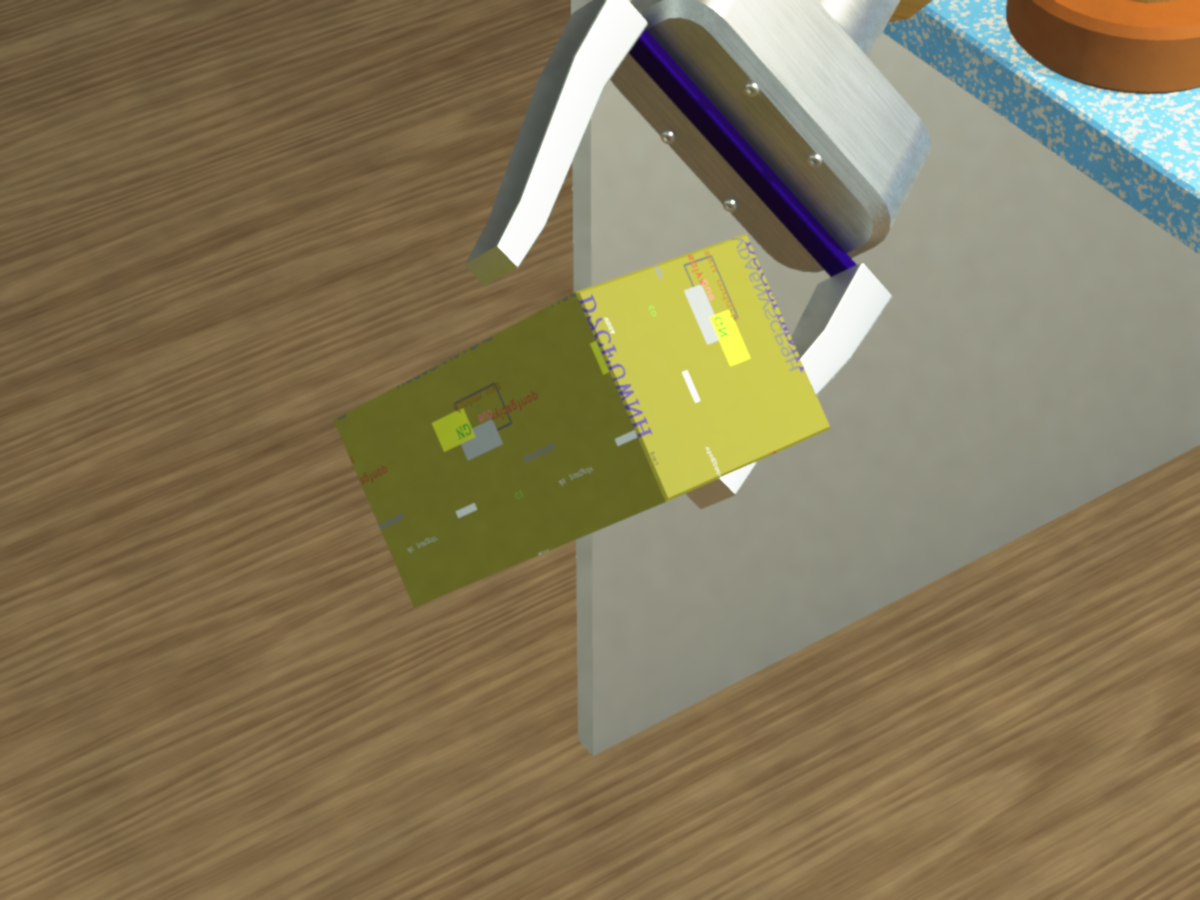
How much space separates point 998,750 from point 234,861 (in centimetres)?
56.2

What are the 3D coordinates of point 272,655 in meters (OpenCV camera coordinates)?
(-0.251, 0.158, 1.949)

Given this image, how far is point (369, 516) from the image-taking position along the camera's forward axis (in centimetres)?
206.7

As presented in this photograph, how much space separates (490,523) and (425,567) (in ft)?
0.121

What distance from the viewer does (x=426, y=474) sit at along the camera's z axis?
792 mm

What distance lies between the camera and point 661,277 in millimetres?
752

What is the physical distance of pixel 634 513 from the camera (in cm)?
73.6

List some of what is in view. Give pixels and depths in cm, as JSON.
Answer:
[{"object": "box", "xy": [581, 418], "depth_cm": 74.0}]

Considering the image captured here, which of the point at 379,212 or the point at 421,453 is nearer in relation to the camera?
the point at 421,453

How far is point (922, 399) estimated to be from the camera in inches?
73.25

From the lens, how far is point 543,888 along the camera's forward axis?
1780mm

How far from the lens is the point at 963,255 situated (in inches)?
70.50

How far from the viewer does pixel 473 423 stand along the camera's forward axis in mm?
771

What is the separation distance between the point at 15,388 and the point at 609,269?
79.2 cm

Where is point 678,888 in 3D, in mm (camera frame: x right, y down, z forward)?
(55, 307, 1779)

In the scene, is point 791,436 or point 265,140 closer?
point 791,436

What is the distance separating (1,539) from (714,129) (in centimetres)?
129.1
